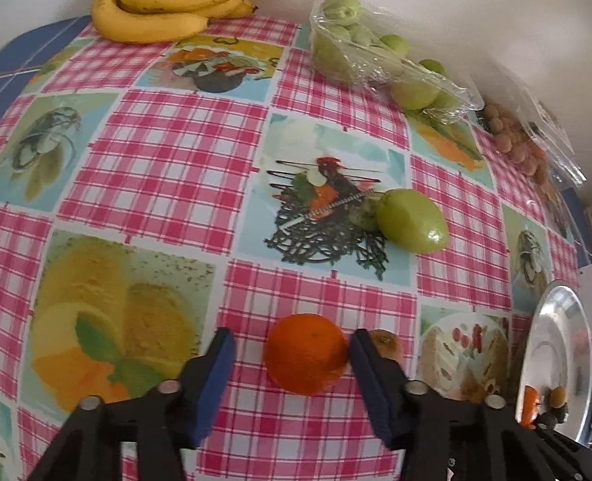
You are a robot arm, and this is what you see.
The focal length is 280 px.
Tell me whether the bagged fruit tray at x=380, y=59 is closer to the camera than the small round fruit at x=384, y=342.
No

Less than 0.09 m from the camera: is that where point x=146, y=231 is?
No

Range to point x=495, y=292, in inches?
Looks like 7.8 in.

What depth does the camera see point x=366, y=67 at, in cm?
The camera is 20.5 cm from point x=366, y=67.

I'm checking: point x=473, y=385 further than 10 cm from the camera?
Yes

